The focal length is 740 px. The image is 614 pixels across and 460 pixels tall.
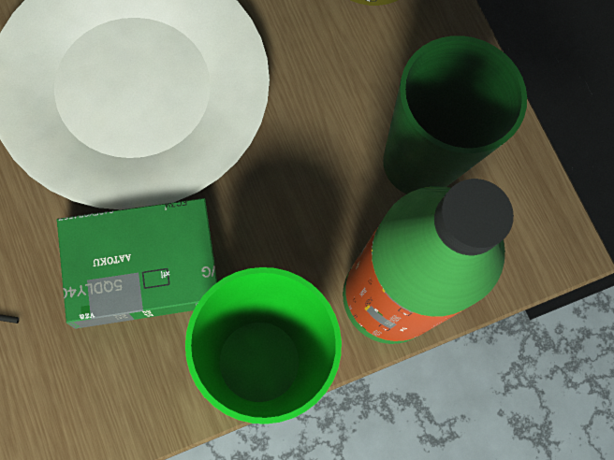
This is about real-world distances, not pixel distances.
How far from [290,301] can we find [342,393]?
2.685 feet

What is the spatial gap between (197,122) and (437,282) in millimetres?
233

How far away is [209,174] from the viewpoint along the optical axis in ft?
1.568

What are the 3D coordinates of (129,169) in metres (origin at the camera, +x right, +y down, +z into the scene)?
(-0.117, -0.040, 0.482)

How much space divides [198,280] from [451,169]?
0.542ft

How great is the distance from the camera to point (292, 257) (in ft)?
1.587

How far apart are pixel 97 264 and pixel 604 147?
671 millimetres

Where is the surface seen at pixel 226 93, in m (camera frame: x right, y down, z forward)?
(-0.055, -0.093, 0.502)

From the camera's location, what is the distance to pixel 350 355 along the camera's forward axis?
1.540 feet

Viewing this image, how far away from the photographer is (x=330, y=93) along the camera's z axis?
1.701 feet

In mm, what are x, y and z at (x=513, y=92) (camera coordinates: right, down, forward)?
(117, -78, 420)

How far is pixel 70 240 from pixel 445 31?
0.303 meters

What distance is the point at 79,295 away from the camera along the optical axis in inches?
17.27

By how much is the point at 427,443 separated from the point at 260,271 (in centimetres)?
89.5

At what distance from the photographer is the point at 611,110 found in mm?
856

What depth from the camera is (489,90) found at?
0.441 meters

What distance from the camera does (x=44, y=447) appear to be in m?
0.438

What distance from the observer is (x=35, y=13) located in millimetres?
500
